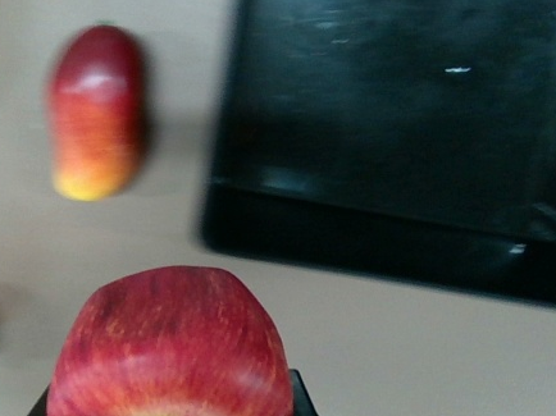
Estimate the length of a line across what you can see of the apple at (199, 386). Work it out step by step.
True span ≈ 6.1 cm
Edges: (50, 386), (290, 386)
Apparent span = 290 - 50 = 240 px
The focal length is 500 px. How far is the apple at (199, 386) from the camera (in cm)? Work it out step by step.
Depth = focal length × true span / apparent span = 500 × 6.1 / 240 = 12.7 cm
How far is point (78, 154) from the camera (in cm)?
32.5
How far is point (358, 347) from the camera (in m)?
0.427
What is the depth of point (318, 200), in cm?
38.2
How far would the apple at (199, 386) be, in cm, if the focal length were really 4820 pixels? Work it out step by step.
Depth = focal length × true span / apparent span = 4820 × 6.1 / 240 = 122.5 cm
